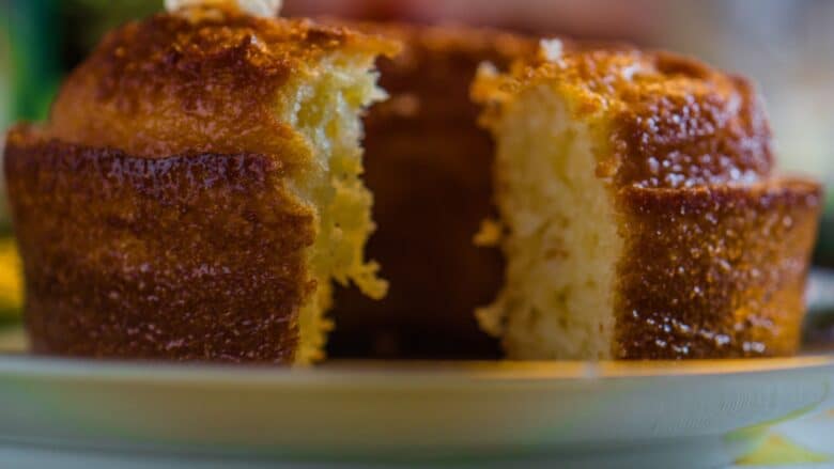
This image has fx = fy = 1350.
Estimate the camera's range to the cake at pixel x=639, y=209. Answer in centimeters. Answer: 33.4
